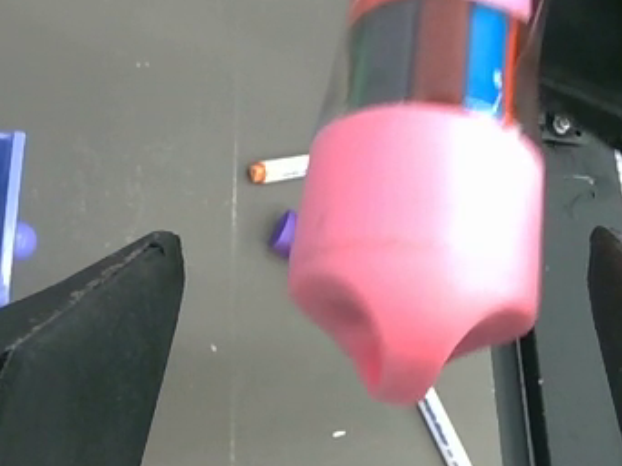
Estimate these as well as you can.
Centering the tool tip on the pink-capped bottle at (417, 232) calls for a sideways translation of 0.5 centimeters to the right.
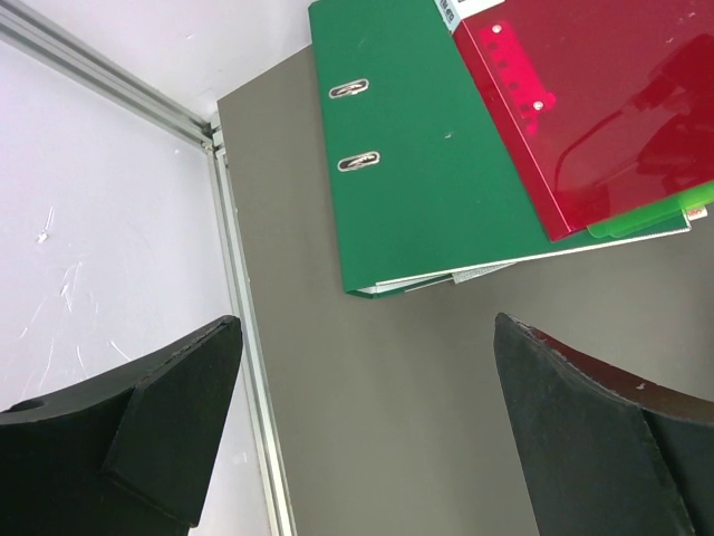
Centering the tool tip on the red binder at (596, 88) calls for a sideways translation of 19.1 centimeters to the right.
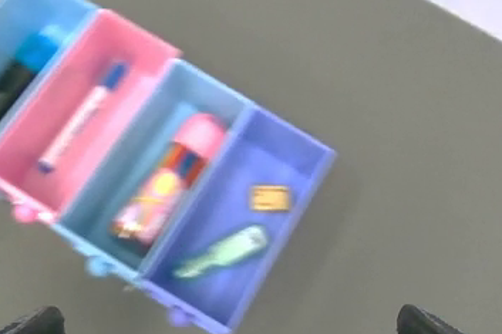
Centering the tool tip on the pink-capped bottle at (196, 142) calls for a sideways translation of 3.4 centimeters to the left.
